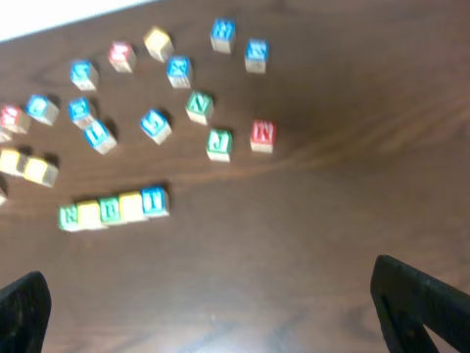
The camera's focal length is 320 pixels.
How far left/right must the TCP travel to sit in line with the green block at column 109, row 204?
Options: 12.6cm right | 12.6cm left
12.6cm left
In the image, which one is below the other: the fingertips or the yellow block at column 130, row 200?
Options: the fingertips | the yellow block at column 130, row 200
the fingertips
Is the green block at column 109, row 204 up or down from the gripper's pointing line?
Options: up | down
down
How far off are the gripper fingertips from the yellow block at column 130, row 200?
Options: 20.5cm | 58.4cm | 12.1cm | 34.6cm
34.6cm
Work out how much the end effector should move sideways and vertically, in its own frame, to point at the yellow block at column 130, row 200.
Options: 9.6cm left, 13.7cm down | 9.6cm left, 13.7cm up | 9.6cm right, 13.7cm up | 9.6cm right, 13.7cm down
9.6cm left, 13.7cm down
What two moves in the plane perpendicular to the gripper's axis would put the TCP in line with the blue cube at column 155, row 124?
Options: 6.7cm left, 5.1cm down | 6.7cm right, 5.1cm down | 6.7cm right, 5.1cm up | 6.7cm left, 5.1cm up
6.7cm left, 5.1cm down
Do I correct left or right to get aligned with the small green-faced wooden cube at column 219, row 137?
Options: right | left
right
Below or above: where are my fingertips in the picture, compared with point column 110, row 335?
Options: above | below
above
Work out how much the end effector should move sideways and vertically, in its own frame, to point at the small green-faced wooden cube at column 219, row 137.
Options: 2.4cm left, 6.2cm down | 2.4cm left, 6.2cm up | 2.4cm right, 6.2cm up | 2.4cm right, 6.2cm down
2.4cm right, 6.2cm down
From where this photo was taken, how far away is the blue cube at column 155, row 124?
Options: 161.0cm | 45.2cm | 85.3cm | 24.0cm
45.2cm
